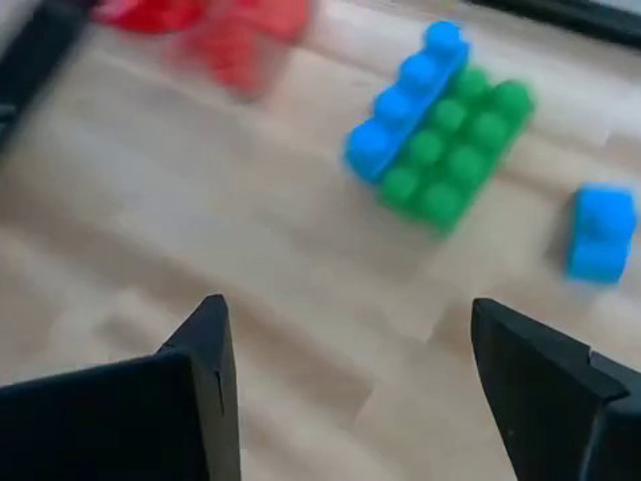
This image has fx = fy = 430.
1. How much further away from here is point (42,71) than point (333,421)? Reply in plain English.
Close to 17.8 cm.
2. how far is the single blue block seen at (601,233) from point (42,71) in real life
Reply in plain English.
The distance is about 55.5 cm.
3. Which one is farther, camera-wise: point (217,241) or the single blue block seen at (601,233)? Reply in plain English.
Point (217,241) sits farther back.
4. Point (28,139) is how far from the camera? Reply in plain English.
It's roughly 48.1 cm from the lens.
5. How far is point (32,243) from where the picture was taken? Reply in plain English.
Roughly 44.0 cm.
